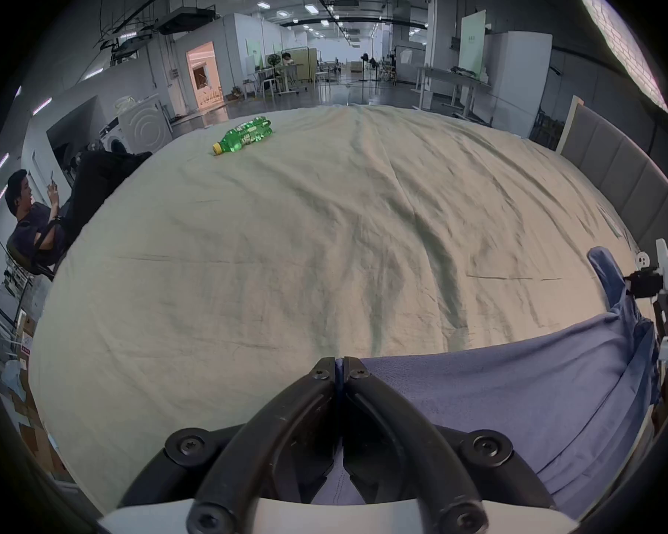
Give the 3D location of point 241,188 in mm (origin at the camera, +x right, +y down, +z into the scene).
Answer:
(-143, -121, 294)

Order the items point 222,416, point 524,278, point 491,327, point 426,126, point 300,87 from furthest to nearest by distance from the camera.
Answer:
point 300,87 → point 426,126 → point 524,278 → point 491,327 → point 222,416

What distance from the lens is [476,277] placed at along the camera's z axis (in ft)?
0.60

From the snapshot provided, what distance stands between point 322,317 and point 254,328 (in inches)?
2.29

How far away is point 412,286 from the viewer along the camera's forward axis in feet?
0.59

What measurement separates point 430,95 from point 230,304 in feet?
12.81

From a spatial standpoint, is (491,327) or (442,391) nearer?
(442,391)

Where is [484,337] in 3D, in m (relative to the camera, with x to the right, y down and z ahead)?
(0.131, 0.061, 0.147)

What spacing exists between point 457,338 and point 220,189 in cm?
37.8

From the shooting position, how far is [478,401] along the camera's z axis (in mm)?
114

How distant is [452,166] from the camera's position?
32.4 centimetres

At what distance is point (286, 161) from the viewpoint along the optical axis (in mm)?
340

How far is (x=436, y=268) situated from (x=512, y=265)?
0.11 m

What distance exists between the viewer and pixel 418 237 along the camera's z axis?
0.22 meters

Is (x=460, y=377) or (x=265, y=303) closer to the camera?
(x=460, y=377)

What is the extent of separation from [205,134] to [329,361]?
87.0cm

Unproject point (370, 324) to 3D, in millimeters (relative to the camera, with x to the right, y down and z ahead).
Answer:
(29, 46, 162)

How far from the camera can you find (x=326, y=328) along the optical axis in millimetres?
163

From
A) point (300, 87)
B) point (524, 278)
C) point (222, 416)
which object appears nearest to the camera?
point (222, 416)

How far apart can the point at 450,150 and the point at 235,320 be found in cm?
49.9

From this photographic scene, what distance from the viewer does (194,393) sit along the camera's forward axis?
0.13 m

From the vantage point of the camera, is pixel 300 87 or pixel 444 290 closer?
pixel 444 290

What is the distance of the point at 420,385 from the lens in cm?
12.5
